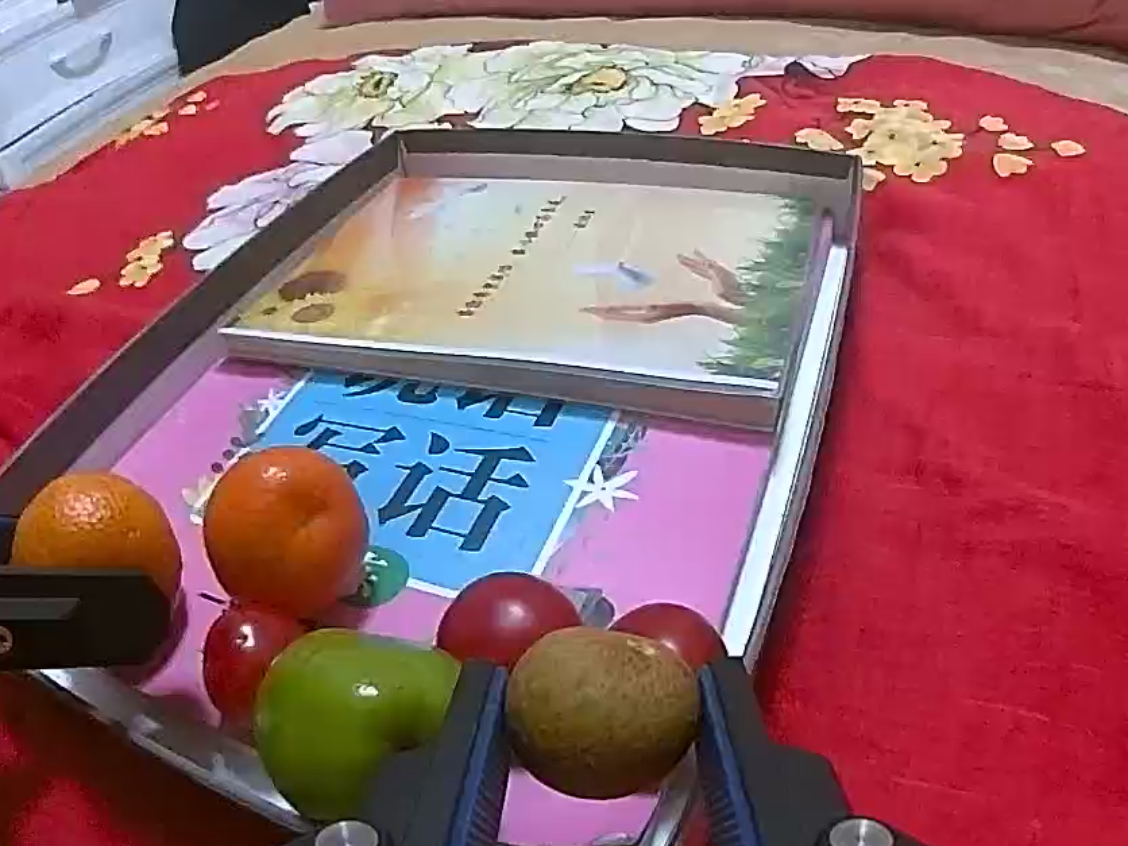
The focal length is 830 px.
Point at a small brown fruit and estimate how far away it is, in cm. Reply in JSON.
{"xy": [598, 709], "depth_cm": 10.6}
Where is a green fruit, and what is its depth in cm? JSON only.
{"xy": [343, 696], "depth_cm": 13.1}
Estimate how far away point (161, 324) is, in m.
0.267
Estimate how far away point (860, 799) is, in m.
0.152
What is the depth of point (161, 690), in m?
0.186
